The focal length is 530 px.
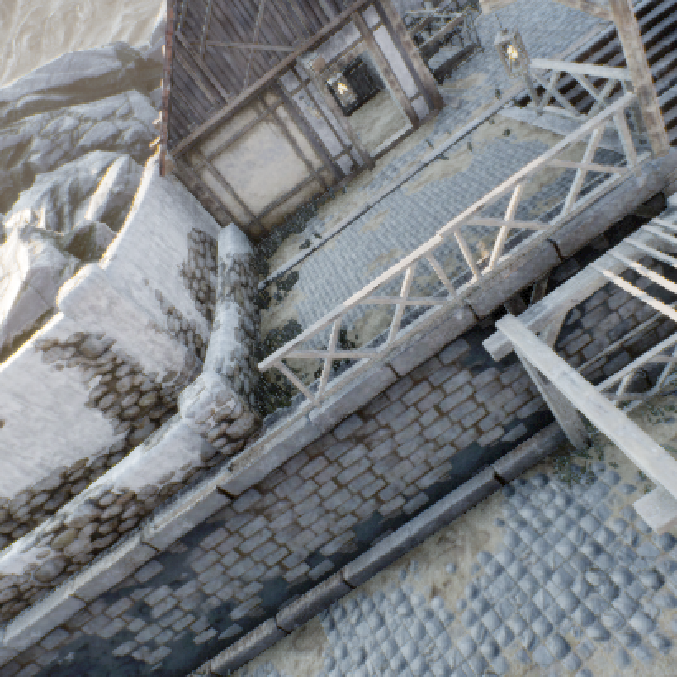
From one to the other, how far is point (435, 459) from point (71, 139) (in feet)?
76.0

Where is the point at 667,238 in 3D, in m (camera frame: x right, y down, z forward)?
(4.09, -1.27, 6.58)

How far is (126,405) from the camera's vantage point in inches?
330

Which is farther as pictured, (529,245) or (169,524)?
(169,524)

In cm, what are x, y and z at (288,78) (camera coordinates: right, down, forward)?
(-108, -558, 1082)

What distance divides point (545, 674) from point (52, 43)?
80.9m

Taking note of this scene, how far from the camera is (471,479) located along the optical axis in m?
9.17

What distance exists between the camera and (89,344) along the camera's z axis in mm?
7649

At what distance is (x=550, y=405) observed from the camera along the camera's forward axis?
26.5 ft

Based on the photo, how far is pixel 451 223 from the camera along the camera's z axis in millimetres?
6870

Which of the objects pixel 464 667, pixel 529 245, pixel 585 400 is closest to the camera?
pixel 585 400

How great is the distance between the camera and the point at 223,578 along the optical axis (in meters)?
9.14

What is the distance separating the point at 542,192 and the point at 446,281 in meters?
2.43

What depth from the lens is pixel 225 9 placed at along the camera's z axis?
9602 mm

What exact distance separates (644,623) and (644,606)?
7.6 inches

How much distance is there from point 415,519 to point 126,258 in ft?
21.2

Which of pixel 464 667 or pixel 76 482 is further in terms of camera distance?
pixel 76 482

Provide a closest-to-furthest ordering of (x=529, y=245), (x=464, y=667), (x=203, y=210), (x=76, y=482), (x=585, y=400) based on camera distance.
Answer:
(x=585, y=400), (x=529, y=245), (x=464, y=667), (x=76, y=482), (x=203, y=210)

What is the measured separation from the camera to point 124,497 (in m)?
8.16

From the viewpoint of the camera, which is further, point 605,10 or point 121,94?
point 121,94

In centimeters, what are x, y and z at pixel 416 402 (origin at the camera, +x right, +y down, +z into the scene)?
(121, 95, 836)

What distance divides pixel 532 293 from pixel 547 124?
3.52 metres

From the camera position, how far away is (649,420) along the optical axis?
8.47 meters
